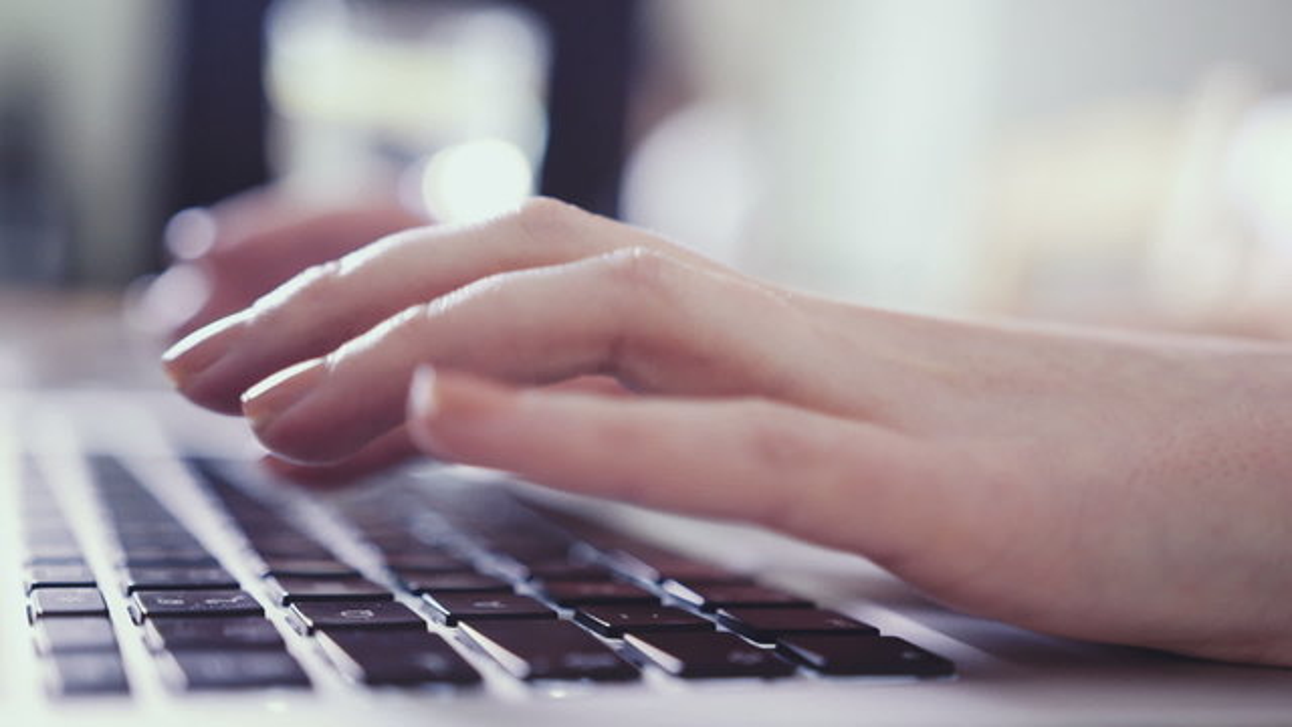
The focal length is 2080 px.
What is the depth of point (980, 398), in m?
0.25
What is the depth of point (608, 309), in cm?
23.4
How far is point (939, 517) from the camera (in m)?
0.23
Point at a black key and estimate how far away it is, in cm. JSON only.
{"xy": [865, 655], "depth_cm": 22.5}
